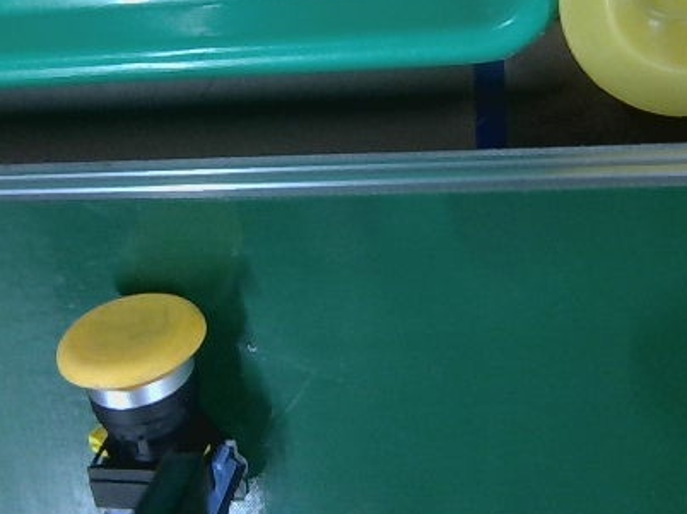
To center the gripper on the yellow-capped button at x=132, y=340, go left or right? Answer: To reach the yellow-capped button at x=132, y=340, the hand has to go left.
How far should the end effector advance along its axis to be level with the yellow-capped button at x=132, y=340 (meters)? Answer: Projected onto the approach axis, the distance from the fingertips to the yellow-capped button at x=132, y=340 comes to 0.052 meters.
